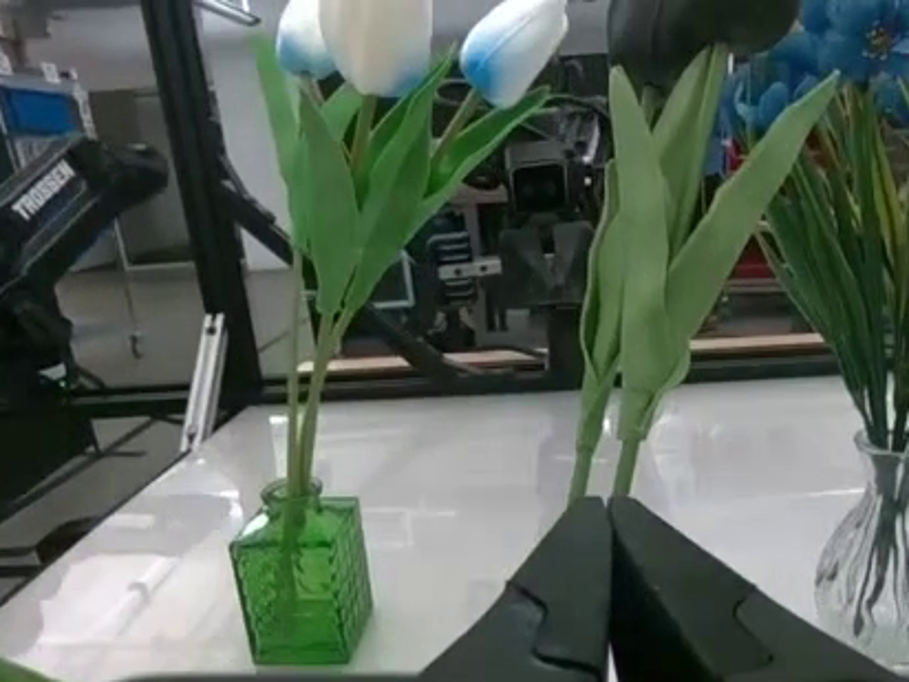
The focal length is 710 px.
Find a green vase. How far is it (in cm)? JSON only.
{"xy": [296, 550], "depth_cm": 34.3}
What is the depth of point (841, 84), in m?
0.25
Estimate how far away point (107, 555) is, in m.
0.48
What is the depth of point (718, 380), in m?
0.75
